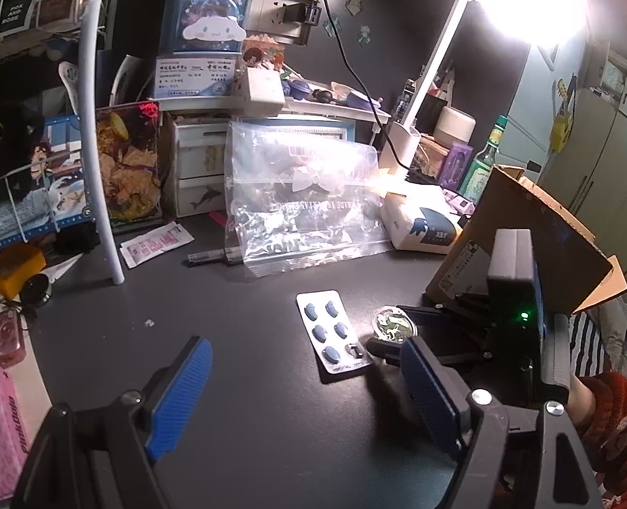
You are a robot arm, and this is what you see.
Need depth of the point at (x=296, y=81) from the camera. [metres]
0.328 metres
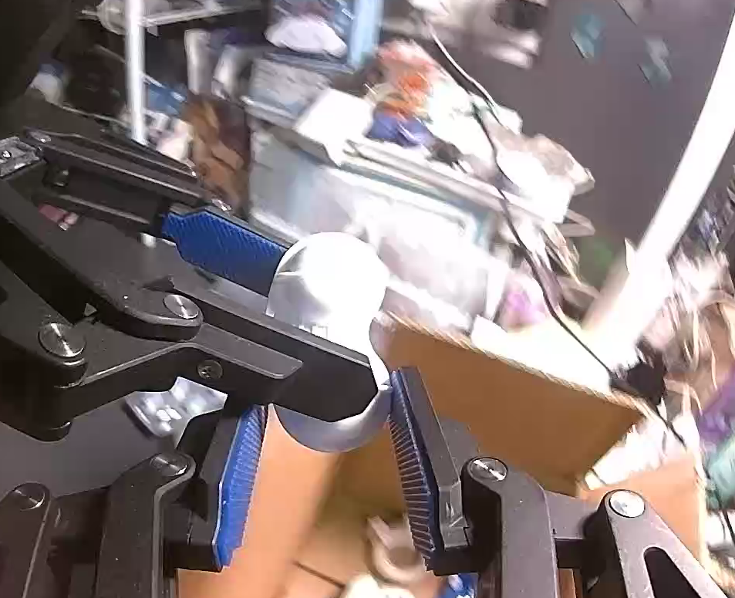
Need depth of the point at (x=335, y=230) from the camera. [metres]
0.424 metres
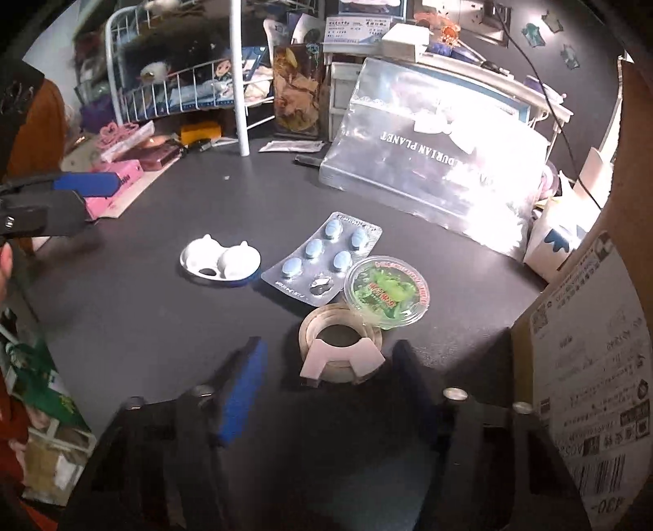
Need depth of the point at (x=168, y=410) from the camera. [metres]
0.063 metres
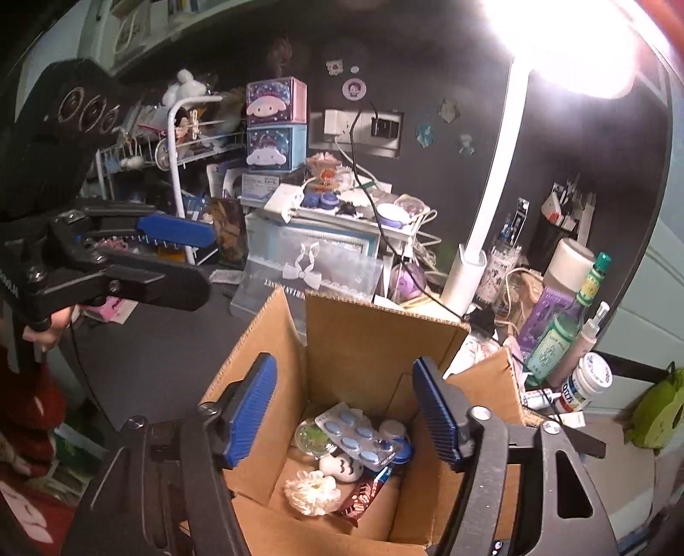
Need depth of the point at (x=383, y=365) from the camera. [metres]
0.233 metres
